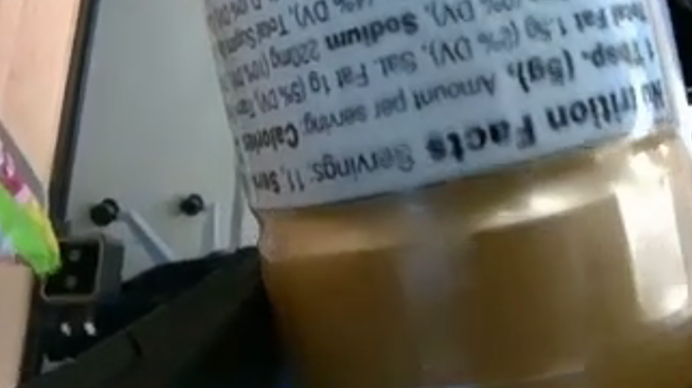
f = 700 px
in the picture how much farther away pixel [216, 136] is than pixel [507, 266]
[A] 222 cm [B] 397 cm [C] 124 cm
[A]
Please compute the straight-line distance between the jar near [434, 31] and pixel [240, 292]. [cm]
4 cm
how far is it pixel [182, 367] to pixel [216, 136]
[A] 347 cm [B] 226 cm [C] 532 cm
[B]
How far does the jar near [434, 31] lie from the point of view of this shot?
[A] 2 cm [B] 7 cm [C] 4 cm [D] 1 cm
[B]
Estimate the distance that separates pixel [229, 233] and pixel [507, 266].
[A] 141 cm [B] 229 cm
[B]
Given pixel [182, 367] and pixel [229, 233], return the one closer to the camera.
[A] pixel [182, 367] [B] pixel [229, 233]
[A]
